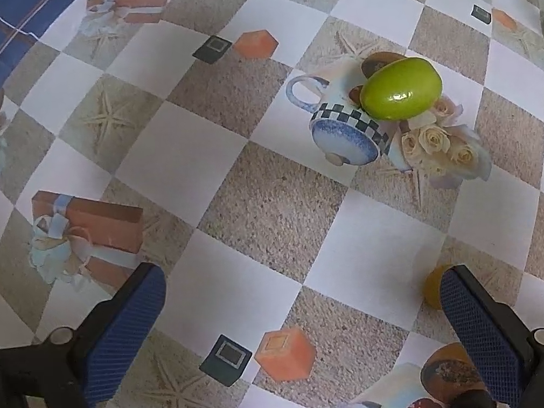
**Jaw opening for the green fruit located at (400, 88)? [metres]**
The green fruit located at (400, 88): about 0.036 metres.

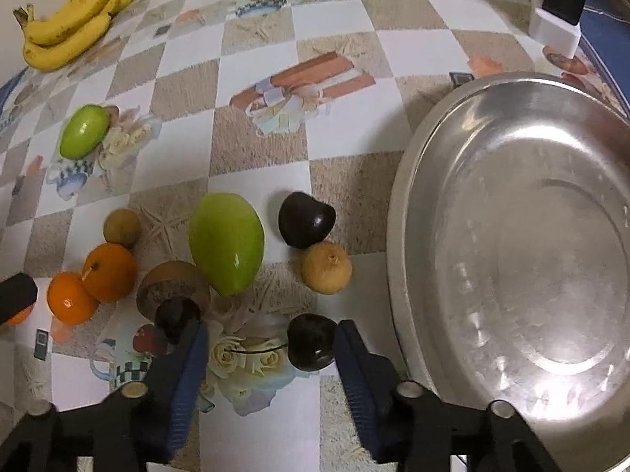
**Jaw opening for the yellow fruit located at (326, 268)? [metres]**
The yellow fruit located at (326, 268): about 0.025 metres.

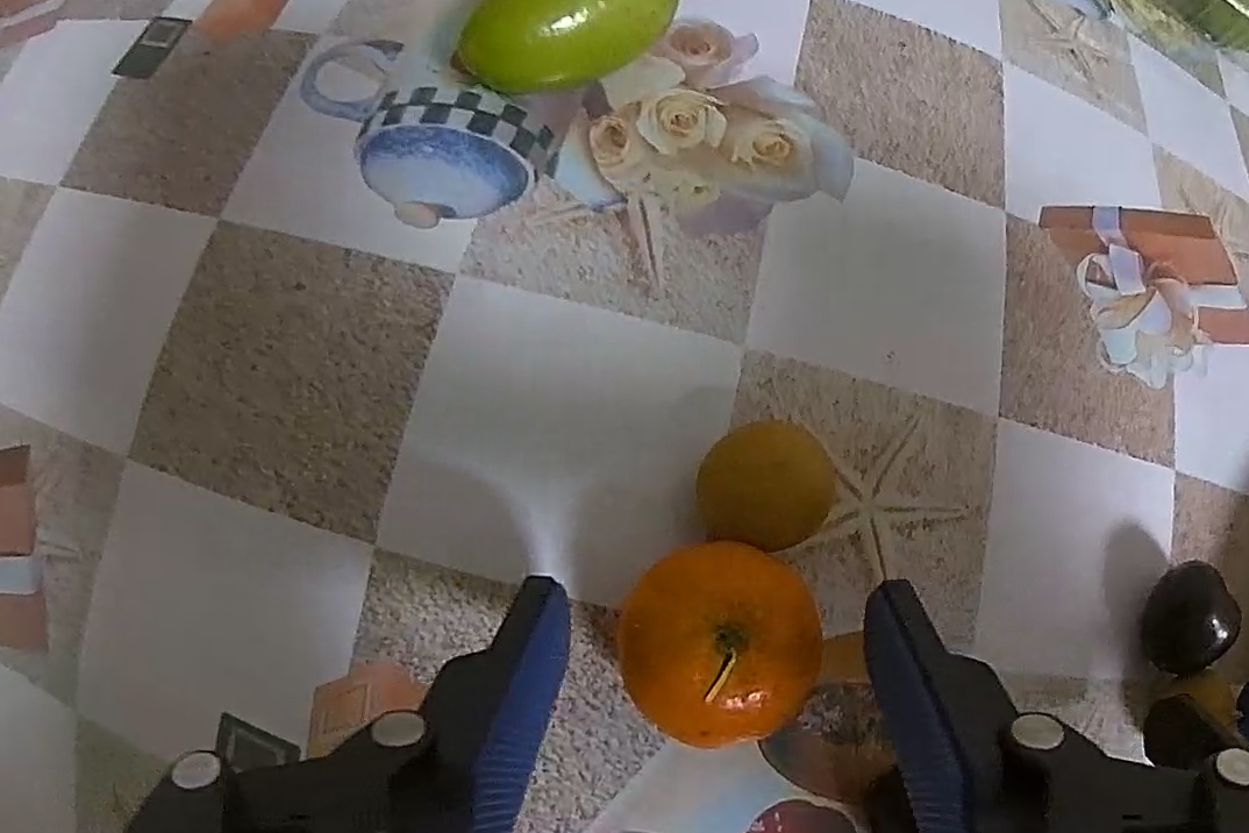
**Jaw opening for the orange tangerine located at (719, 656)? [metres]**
The orange tangerine located at (719, 656): about 0.036 metres.

